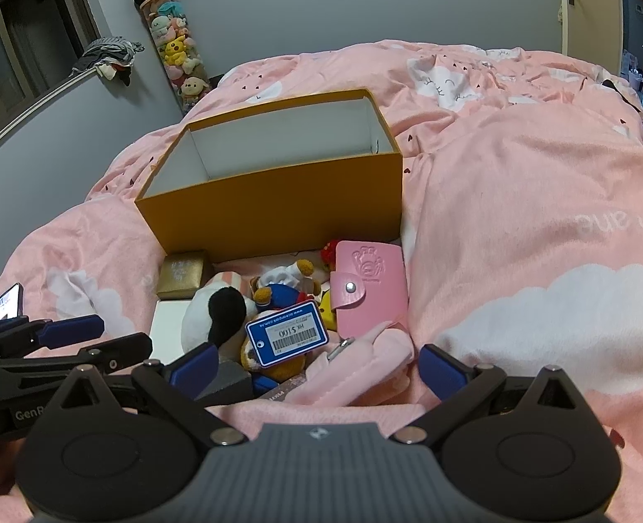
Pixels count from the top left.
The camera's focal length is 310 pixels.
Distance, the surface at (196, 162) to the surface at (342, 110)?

approximately 255 mm

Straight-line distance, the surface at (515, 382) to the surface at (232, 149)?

approximately 508 mm

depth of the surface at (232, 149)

approximately 482 mm

